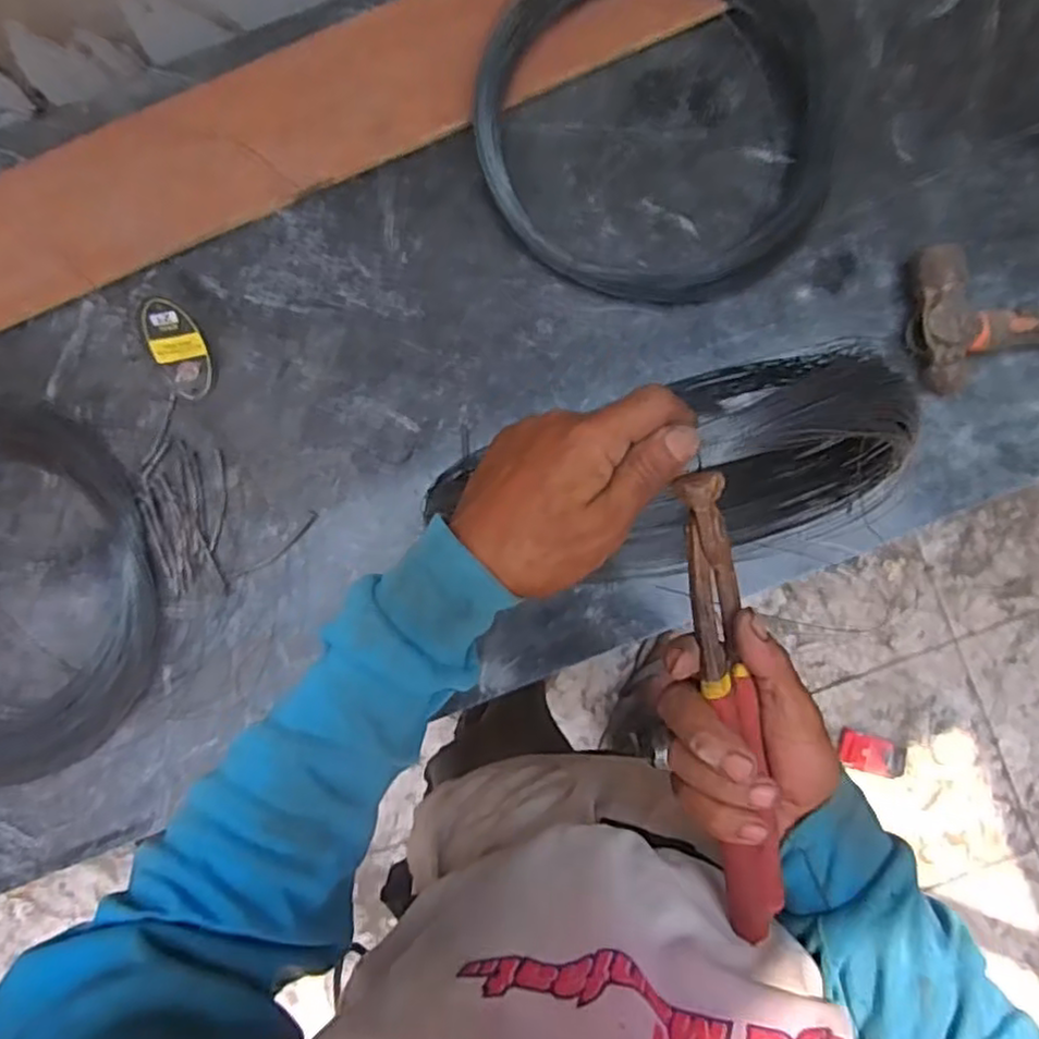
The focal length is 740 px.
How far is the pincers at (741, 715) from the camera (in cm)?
35.2
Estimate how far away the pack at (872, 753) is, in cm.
135.6
